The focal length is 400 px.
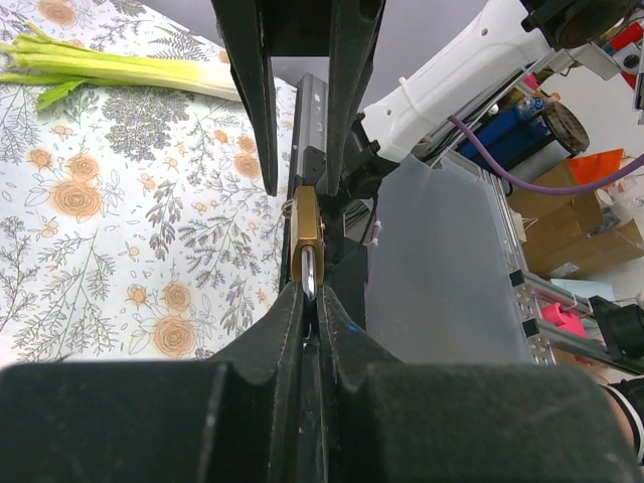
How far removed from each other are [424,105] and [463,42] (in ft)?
0.222

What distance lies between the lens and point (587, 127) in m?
2.354

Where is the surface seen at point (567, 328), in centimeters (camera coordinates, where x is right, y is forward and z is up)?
(52.1, 80.4, -17.2)

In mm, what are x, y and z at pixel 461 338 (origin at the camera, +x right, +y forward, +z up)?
(235, 628, -149)

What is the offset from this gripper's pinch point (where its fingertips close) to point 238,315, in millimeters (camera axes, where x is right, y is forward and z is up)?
(-81, 286, -59)

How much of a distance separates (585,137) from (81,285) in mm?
2678

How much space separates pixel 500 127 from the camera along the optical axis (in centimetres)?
252.6

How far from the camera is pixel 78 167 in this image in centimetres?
41.5

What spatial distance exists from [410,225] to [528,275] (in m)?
0.299

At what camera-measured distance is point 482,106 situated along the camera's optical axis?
757 mm

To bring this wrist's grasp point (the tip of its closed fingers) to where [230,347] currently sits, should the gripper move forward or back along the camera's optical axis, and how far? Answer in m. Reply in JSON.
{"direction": "back", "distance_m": 0.063}

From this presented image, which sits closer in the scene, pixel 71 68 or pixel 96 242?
pixel 96 242

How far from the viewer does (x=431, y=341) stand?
0.585 m

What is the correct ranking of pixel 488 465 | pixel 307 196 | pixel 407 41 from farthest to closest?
pixel 407 41
pixel 307 196
pixel 488 465

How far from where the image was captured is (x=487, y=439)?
0.030 m

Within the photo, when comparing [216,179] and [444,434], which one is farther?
[216,179]

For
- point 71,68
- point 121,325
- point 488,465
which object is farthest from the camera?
point 71,68

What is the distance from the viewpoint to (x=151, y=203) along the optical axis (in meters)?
0.441

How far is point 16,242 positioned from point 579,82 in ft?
10.220

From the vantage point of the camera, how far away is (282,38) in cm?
19.5

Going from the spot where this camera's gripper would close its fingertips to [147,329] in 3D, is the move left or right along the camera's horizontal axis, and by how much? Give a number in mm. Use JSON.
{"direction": "left", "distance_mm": 158}

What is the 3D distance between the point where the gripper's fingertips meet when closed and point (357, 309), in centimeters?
39.4

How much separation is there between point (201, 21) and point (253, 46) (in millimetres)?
576

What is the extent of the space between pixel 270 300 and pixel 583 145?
238.8 centimetres

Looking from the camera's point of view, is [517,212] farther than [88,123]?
Yes

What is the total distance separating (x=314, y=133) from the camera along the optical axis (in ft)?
2.202

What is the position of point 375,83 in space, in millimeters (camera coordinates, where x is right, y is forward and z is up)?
(118, 755, 311)
